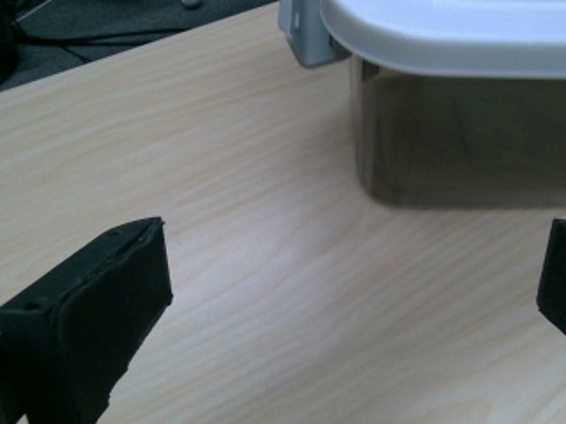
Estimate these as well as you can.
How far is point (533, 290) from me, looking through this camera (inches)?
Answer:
About 7.9 inches.
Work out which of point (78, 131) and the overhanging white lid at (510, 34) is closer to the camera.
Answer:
The overhanging white lid at (510, 34) is closer.
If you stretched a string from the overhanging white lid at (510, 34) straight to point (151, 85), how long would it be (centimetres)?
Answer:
Roughly 27.7 centimetres in a straight line.
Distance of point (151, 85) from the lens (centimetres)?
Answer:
The camera is 32.4 centimetres from point (151, 85).
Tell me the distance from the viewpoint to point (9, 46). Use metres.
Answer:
Approximately 1.412 metres.
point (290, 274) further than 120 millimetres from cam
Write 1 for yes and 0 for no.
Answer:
1
